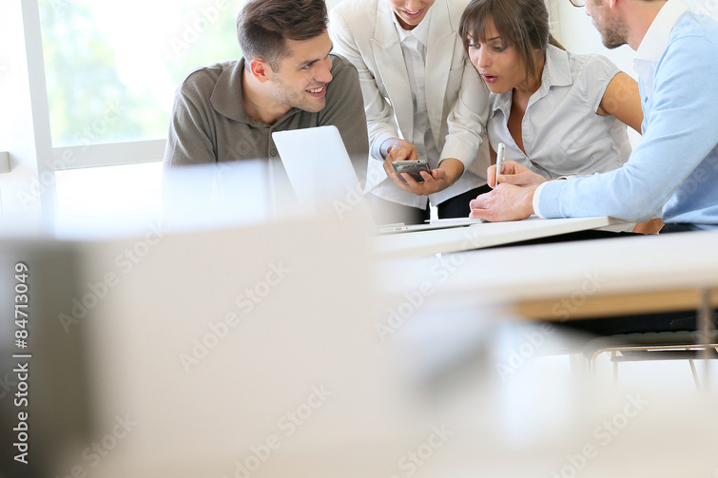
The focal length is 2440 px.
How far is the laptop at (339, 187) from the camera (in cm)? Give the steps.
Edge pixels: (272, 135), (475, 221)
True size ~ 37.9 cm
Size in pixels = sqrt((475 - 272)**2 + (221 - 135)**2) = 220 px
Depth = focal length * true size / size in pixels = 2440 * 37.9 / 220 = 420.3 cm
